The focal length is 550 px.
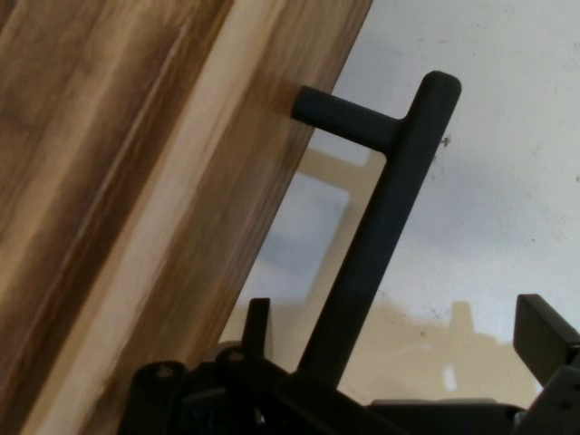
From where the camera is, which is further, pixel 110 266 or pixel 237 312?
pixel 237 312

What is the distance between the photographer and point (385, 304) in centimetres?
26.0

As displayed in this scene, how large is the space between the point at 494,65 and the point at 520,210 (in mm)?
76

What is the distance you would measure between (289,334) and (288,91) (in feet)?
0.397

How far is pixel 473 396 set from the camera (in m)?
0.246

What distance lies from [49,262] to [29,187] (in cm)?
2.0

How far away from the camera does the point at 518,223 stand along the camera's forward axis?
0.261 meters

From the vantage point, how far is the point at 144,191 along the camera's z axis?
139 mm

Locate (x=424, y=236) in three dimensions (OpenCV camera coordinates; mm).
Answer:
(65, 10, 265)

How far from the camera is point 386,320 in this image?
259mm

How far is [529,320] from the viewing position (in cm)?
16.3

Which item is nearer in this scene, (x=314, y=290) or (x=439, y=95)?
(x=439, y=95)

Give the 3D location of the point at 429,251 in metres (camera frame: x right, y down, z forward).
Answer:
(0.066, 0.017, 0.263)

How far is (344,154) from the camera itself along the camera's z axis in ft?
0.923

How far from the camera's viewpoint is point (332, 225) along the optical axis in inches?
10.78

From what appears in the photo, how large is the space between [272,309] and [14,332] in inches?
5.78

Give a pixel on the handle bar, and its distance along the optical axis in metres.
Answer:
[381, 236], 0.196 metres

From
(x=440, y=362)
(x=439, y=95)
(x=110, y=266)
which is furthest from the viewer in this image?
(x=440, y=362)
